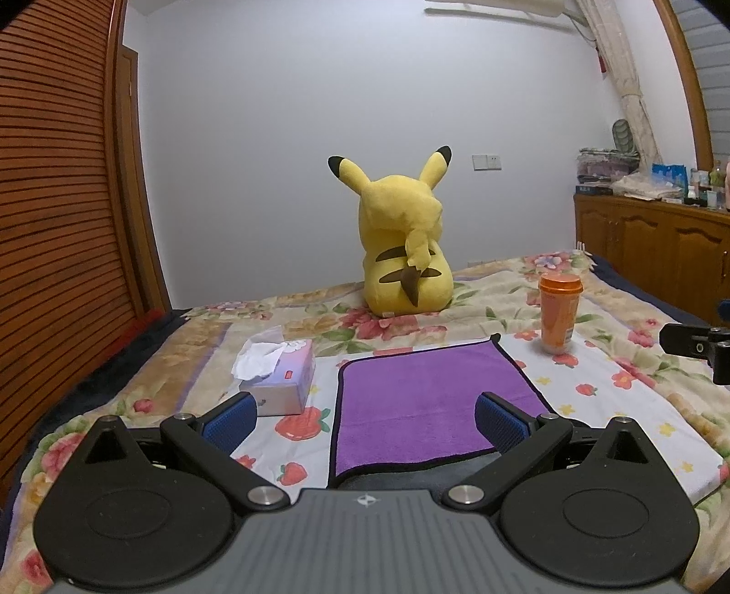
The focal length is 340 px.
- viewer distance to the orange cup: 51cm
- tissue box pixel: (281, 382)
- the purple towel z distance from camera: 49cm
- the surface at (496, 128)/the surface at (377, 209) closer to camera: The surface at (377, 209)
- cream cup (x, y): Not in view
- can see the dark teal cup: 0
